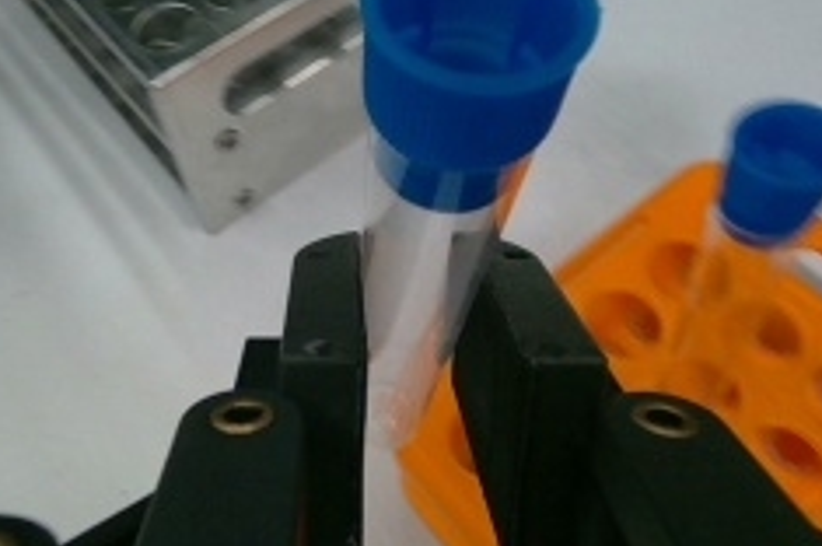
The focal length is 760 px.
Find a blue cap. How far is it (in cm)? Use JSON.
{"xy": [792, 141], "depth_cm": 10.9}
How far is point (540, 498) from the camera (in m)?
0.075
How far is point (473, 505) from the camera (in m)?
0.164
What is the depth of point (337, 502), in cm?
7.3
